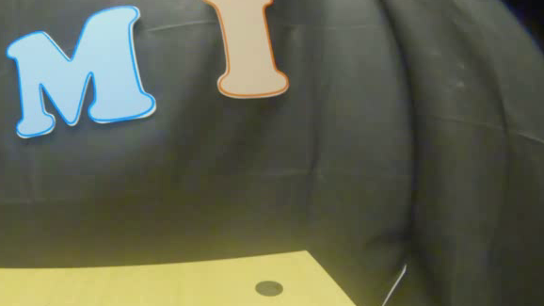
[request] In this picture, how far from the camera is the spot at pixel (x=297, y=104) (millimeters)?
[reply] It's roughly 648 mm from the lens.
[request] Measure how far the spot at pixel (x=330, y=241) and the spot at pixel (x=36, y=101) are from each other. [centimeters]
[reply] Straight line: 78.4 cm.
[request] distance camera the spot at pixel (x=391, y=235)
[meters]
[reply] The spot at pixel (x=391, y=235) sits about 0.685 m away.
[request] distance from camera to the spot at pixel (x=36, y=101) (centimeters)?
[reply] It's roughly 54.9 cm from the lens.
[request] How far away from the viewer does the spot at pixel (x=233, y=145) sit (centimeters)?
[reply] Approximately 63.0 cm.
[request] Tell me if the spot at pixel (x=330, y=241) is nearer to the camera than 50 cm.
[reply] no
